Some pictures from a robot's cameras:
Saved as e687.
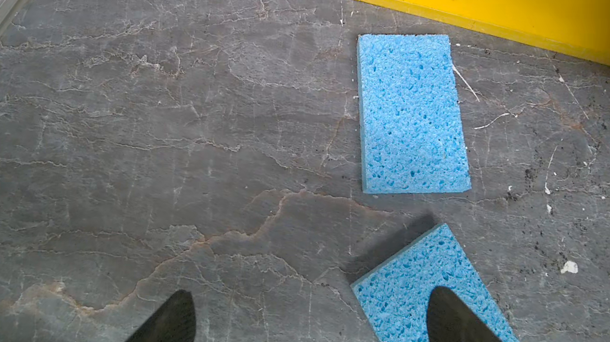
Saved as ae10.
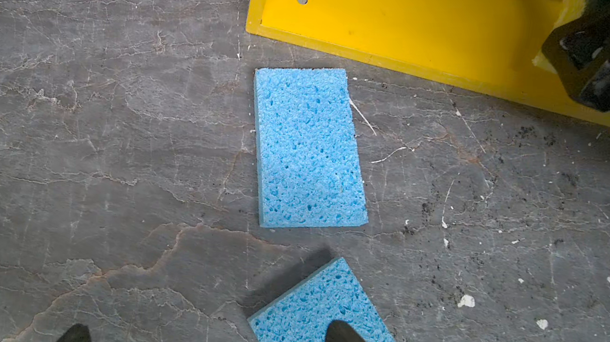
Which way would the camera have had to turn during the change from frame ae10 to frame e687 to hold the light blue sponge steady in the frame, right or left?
right

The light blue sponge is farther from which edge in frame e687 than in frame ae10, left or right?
left

